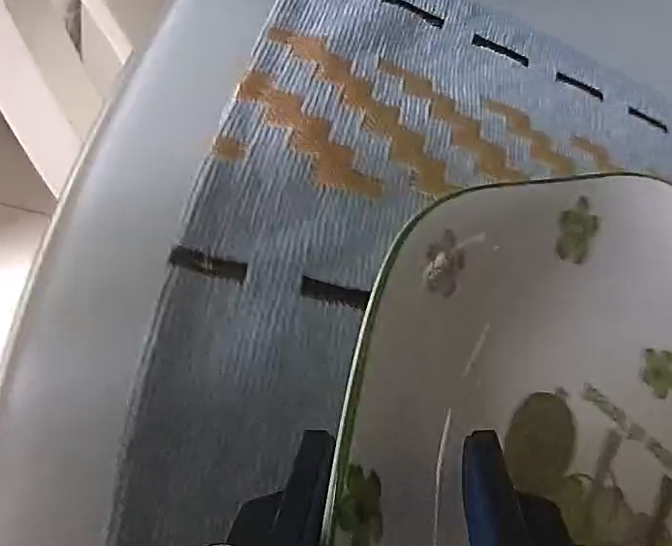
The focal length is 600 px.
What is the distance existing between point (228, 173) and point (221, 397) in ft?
0.20

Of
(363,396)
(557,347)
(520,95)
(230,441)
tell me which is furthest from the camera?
(520,95)

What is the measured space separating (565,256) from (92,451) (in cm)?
12.5

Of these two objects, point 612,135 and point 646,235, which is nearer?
point 646,235

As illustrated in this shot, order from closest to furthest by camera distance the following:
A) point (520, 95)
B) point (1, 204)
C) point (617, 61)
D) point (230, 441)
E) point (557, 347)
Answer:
point (230, 441) < point (557, 347) < point (520, 95) < point (617, 61) < point (1, 204)

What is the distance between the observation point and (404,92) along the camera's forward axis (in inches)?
7.50

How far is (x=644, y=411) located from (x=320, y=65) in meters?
0.15

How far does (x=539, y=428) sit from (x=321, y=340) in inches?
2.31

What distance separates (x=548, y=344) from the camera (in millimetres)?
147

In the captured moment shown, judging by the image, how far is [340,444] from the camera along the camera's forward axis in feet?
0.32

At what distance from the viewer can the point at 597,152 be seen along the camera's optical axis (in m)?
0.21

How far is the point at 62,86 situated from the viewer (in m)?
0.22

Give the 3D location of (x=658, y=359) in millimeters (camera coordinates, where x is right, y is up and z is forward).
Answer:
(96, -26, 158)

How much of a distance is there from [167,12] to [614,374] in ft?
0.59

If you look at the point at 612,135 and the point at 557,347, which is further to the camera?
the point at 612,135

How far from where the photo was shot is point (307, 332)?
0.14 metres

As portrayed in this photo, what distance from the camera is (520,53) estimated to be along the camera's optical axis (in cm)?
22.4

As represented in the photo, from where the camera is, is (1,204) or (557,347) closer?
(557,347)

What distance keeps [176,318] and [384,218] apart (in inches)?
2.52

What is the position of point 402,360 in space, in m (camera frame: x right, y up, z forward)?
(0.013, -0.017, 0.114)

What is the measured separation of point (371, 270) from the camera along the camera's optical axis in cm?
15.5

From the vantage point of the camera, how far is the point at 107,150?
0.15 metres

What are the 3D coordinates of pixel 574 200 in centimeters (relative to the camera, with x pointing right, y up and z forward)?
(6.3, 2.0, 14.8)
